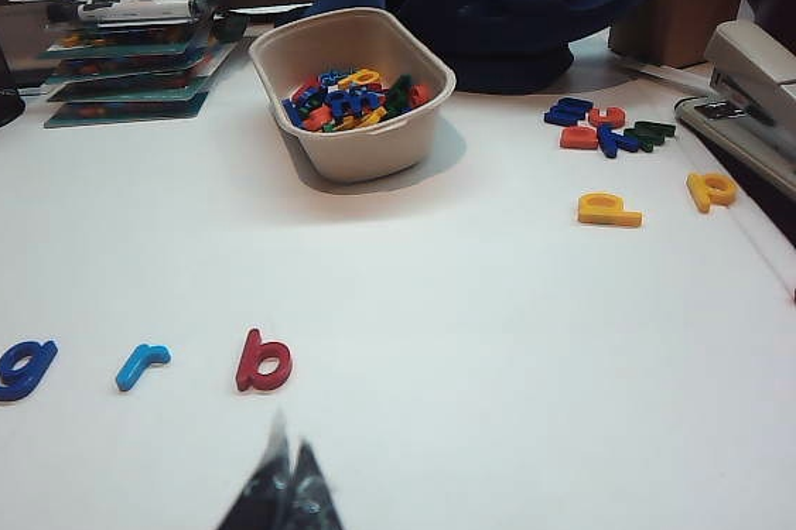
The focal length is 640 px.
Depth-wise, along the approach, the bowl near (351, 96) lies in front of the fingers by 0.37 m.
